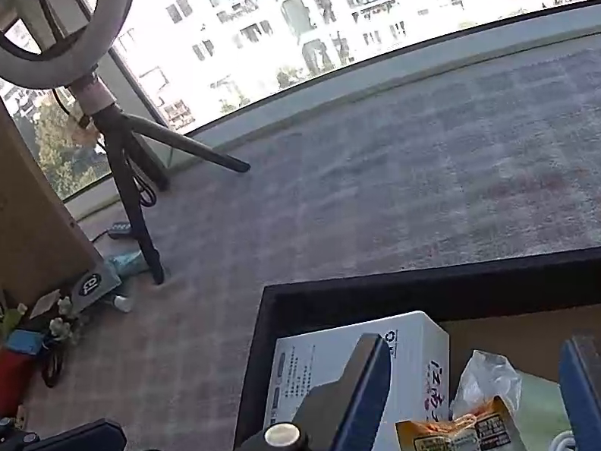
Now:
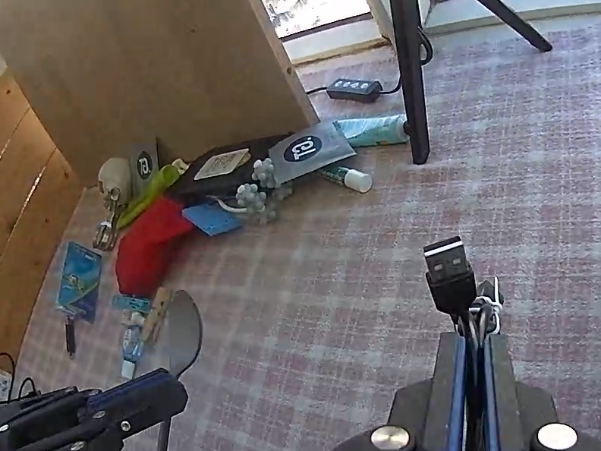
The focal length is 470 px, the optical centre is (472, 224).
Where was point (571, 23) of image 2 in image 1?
[268, 141]
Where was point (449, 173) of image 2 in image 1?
[177, 286]
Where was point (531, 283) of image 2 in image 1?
[219, 360]
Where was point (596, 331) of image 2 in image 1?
hidden
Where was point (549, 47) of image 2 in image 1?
[247, 168]
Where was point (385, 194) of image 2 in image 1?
[142, 310]
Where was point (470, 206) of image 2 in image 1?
[188, 309]
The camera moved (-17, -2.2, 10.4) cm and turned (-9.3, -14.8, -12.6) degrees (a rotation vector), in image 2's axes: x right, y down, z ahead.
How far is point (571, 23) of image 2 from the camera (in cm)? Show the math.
In image 1: (268, 141)
Lens distortion: too large to triangulate
Estimated depth ≈ 42.3 cm
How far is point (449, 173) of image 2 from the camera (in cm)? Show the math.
In image 1: (177, 286)
Lens distortion: too large to triangulate
Estimated depth ≈ 36.4 cm
